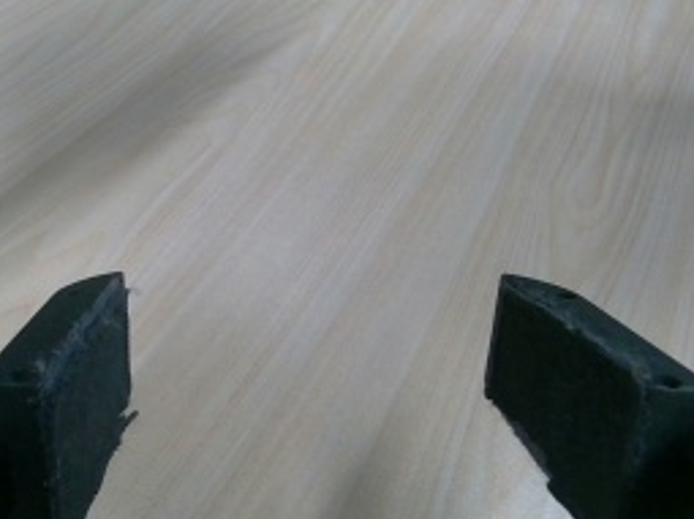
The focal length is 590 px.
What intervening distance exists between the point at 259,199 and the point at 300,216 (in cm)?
2.0

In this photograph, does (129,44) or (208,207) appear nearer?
(208,207)

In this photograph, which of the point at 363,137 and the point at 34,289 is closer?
the point at 34,289

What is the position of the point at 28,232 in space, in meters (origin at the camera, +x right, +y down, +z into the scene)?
(-0.130, -0.011, 0.226)

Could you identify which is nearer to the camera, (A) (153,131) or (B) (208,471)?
(B) (208,471)

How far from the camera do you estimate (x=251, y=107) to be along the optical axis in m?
0.294

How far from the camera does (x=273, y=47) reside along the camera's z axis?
334 millimetres

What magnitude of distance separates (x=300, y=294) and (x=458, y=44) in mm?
203

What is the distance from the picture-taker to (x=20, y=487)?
66mm

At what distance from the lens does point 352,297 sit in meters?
0.218

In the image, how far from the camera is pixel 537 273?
9.21 inches

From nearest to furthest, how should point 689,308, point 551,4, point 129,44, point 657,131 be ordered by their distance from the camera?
point 689,308, point 657,131, point 129,44, point 551,4

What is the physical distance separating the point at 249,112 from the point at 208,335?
134 mm

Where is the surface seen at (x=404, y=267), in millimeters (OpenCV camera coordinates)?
(20, 3, 230)

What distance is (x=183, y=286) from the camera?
214mm

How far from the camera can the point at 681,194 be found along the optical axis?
0.272m

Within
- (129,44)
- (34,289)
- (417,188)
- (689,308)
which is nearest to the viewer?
(34,289)

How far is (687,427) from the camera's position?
0.076 m

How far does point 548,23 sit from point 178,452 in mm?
327

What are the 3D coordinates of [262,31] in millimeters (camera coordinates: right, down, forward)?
(-50, -134, 346)

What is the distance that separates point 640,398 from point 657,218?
20.8 centimetres

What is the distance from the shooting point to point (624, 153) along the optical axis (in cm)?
28.9

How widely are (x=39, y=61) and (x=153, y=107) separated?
8.6 cm
